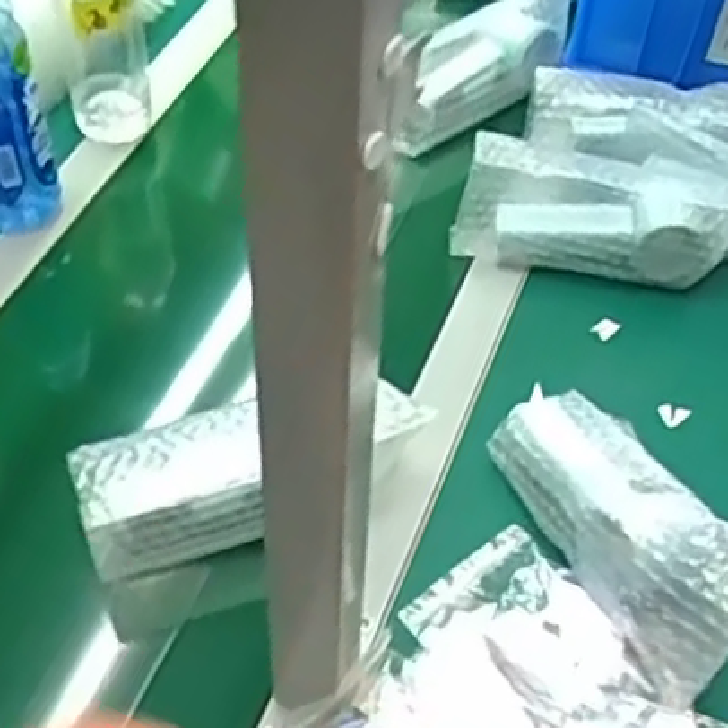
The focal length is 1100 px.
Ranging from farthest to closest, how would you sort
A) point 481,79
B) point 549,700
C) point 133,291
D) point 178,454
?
point 133,291 → point 481,79 → point 178,454 → point 549,700

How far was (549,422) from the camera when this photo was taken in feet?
2.256

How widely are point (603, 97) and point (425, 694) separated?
1.714ft

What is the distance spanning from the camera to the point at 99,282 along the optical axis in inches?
40.70

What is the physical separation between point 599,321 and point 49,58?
493 mm

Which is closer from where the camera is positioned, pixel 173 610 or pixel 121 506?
pixel 121 506

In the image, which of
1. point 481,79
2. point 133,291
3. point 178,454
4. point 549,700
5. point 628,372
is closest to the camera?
point 549,700

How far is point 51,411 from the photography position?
1009 millimetres

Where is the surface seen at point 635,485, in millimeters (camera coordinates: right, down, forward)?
(156, 70, 632)

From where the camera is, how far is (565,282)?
837 mm

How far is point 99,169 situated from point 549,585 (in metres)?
0.560

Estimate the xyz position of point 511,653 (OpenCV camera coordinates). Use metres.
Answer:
(0.080, 0.157, 0.587)

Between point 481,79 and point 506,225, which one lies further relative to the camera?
point 481,79

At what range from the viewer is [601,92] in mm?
902

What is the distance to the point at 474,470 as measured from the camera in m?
0.858

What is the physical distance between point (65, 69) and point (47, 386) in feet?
0.903

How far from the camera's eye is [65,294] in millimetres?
1007

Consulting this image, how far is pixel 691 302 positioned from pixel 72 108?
1.716 feet

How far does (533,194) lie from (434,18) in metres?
0.403

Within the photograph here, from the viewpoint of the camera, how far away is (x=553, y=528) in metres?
0.652

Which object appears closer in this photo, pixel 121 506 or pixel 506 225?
pixel 121 506

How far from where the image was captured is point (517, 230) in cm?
83.5

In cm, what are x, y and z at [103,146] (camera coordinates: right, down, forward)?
(-22.1, -18.3, 95.4)
